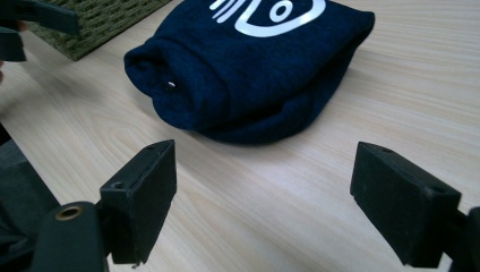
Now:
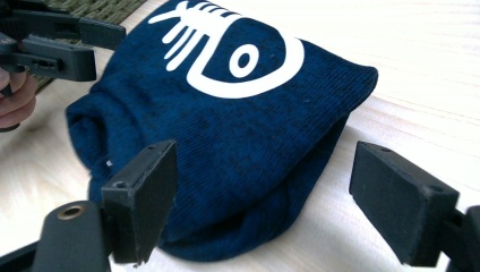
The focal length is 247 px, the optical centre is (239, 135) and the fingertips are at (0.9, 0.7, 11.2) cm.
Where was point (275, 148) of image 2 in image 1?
[307, 56]
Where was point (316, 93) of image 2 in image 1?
[335, 23]
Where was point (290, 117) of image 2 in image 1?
[317, 37]
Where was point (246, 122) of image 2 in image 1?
[284, 46]
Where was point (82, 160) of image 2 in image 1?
[140, 88]
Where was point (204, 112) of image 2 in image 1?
[249, 45]
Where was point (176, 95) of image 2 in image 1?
[224, 39]
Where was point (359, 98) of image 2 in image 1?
[364, 26]
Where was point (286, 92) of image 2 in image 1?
[314, 25]
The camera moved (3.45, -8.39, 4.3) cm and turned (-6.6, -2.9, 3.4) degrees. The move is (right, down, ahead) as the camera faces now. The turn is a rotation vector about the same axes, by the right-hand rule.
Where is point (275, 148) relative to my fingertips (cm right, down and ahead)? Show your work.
Match in image 1: (307, 56)
Lens distortion: small
With the camera's turn undone = (307, 56) rotated by (6.6, 2.9, -3.4) degrees = (318, 17)
Parallax in y = 17 − 148 = -131 px
Pixels from centre = 17 − 135 = -118 px
Depth = (focal length × move down − pixels from centre × move ahead) ÷ parallax = (247 × (-8.39) − (-118) × 4.3) ÷ (-131) = (-2072.33 − (-507.4)) ÷ (-131) = -1564.93 ÷ (-131) = 11.9 cm
Right of the camera = (x − centre x) × depth ÷ focal length = (275 − 239) × 11.9 ÷ 247 = 1.7 cm
Down from the camera = (y − centre y) × depth ÷ focal length = (148 − 135) × 11.9 ÷ 247 = 0.6 cm
Offset = (right, down, depth) − fingertips = (1.7, 0.6, 11.9) − (0.9, 0.7, 11.2) = (0.8, -0.1, 0.7) cm
Between the fingers? maybe
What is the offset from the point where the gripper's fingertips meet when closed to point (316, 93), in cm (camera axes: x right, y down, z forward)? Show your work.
Match in image 1: (335, 23)
Lens distortion: small
With the camera's turn undone = (335, 23) rotated by (6.6, 2.9, -3.4) degrees = (348, -23)
Parallax in y = -23 − 93 = -116 px
Pixels from centre = -23 − 135 = -158 px
Depth = (focal length × move down − pixels from centre × move ahead) ÷ parallax = (247 × (-8.39) − (-158) × 4.3) ÷ (-116) = (-2072.33 − (-679.4)) ÷ (-116) = -1392.93 ÷ (-116) = 12.0 cm
Right of the camera = (x − centre x) × depth ÷ focal length = (316 − 239) × 12.0 ÷ 247 = 3.7 cm
Down from the camera = (y − centre y) × depth ÷ focal length = (93 − 135) × 12.0 ÷ 247 = -2.0 cm
Offset = (right, down, depth) − fingertips = (3.7, -2.0, 12.0) − (0.9, 0.7, 11.2) = (2.8, -2.7, 0.8) cm
Between the fingers? no
